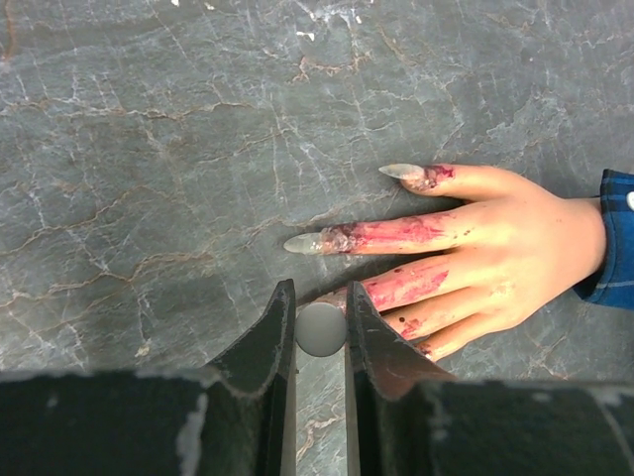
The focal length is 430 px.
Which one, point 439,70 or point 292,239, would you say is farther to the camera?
point 439,70

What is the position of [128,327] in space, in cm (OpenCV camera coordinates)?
(-6.6, 3.2, 15.2)

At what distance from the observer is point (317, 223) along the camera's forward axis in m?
0.194

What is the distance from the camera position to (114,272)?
0.496 feet

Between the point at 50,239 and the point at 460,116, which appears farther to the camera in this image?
the point at 460,116

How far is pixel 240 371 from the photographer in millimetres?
77

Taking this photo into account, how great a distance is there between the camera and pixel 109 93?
153 mm

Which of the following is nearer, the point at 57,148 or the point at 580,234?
the point at 57,148

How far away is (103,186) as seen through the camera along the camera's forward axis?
15.1 cm

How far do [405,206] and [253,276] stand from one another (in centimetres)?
9.0

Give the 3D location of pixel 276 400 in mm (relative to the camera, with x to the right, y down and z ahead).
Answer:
(-6, 24, 64)

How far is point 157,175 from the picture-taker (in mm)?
160

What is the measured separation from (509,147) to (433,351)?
14.7cm

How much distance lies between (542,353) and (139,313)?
25.0 cm

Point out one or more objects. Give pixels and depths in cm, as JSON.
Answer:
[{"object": "small white cap", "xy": [320, 332], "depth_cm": 11.9}]

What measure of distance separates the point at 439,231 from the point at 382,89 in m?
0.080

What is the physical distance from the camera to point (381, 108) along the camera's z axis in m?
0.217

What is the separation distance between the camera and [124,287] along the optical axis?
15.2 cm
